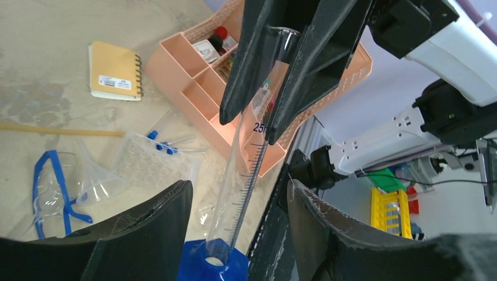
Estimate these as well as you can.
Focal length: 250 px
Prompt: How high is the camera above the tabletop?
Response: approximately 419 mm

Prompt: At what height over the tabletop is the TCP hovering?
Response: approximately 305 mm

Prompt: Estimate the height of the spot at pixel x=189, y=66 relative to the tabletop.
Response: approximately 55 mm

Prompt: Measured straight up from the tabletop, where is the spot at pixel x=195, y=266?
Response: approximately 252 mm

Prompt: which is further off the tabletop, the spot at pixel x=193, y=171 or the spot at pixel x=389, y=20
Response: the spot at pixel x=389, y=20

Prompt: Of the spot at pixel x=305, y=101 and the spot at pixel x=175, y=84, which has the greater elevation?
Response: the spot at pixel x=305, y=101

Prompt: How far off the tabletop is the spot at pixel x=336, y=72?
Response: approximately 361 mm

